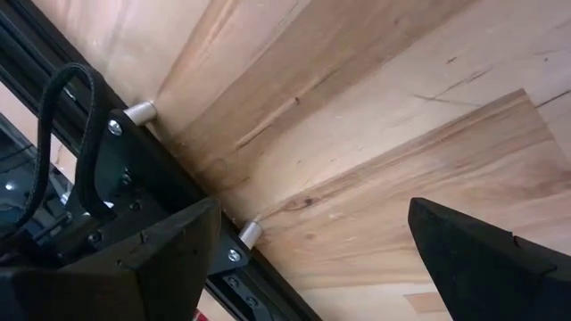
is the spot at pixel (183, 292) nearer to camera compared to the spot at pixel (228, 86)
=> yes
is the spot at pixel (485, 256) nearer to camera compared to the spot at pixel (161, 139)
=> yes
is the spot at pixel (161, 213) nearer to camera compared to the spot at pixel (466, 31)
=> no
